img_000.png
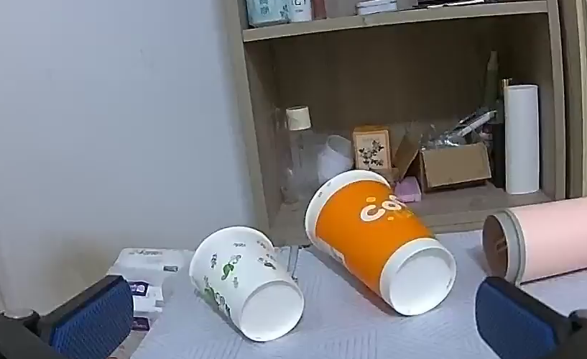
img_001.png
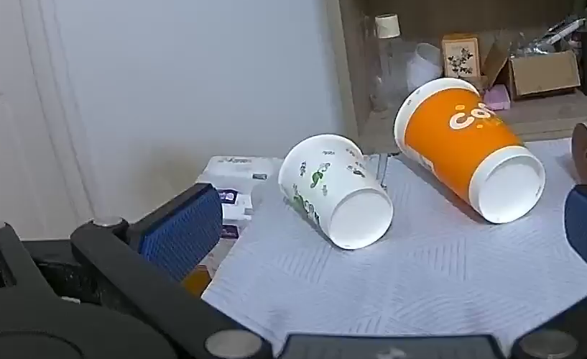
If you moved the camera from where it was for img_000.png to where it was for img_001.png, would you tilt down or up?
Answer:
Down
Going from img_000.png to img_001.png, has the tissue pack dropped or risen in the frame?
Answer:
Risen
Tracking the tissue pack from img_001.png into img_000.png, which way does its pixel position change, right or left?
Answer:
Left
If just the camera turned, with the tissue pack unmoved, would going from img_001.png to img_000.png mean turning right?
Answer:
Yes
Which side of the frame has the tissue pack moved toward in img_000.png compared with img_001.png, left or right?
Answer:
Left
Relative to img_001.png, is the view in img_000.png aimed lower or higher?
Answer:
Higher
